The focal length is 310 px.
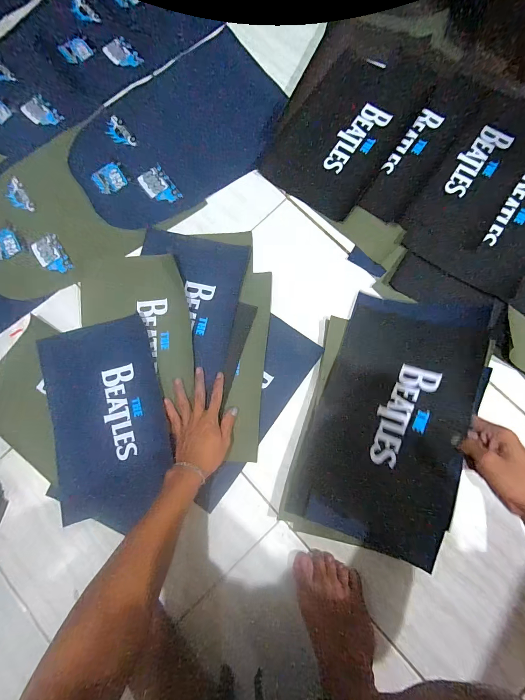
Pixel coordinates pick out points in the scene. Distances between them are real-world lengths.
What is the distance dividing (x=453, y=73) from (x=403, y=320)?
1.677 ft

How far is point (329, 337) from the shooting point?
0.530m

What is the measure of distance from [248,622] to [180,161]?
2.676 feet

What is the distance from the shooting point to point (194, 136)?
2.029 ft

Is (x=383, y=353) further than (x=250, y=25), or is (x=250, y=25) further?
(x=250, y=25)

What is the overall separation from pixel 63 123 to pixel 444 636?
1154 millimetres

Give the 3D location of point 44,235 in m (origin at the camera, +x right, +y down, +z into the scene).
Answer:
(-0.425, -0.223, 0.603)

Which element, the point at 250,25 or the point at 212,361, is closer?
the point at 212,361

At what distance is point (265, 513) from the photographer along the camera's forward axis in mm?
507

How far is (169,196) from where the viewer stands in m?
0.600

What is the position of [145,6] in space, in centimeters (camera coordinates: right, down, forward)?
(-26.0, -76.2, 68.5)

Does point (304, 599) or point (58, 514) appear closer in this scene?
point (304, 599)

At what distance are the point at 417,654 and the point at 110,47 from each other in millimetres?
1258

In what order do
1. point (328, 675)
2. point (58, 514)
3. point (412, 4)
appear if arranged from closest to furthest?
point (328, 675) → point (58, 514) → point (412, 4)

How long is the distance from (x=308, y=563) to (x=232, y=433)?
0.231m

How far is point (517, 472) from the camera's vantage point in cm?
35.0

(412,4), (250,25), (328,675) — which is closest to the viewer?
(328,675)

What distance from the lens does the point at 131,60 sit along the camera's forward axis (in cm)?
66.3

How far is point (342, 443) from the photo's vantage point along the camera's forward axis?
486 mm

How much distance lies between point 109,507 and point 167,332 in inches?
12.46

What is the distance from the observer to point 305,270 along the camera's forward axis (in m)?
0.566

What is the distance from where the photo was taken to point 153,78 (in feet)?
2.163

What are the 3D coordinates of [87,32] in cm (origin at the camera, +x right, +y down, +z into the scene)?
(-38.4, -69.9, 68.0)
